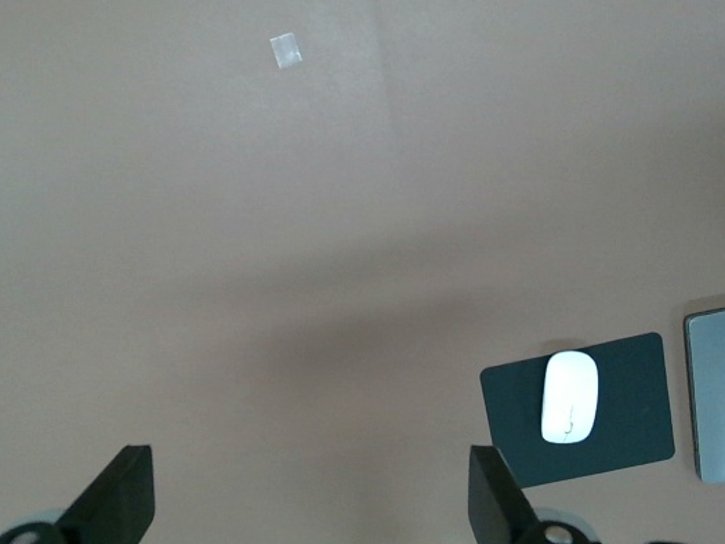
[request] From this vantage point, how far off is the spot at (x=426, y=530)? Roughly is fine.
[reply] about 668 millimeters
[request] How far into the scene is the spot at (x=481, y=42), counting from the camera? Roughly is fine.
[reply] about 526 millimeters
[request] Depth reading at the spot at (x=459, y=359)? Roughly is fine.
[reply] about 611 millimeters
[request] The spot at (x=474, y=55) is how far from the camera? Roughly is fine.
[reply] about 529 millimeters
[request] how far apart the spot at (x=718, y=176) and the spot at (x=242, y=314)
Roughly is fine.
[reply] about 527 millimeters
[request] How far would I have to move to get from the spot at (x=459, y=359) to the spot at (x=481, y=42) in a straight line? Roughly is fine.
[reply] about 338 millimeters
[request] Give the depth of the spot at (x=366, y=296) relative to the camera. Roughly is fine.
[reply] about 591 millimeters
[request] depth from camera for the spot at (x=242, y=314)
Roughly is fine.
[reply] about 594 millimeters
